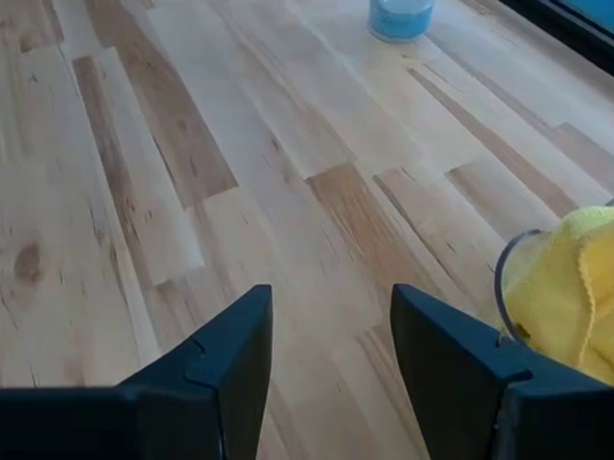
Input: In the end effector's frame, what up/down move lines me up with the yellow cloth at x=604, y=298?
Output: down by 27 mm
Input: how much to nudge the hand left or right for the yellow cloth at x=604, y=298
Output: right by 111 mm
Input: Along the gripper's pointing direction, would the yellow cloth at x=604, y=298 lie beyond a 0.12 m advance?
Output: nope
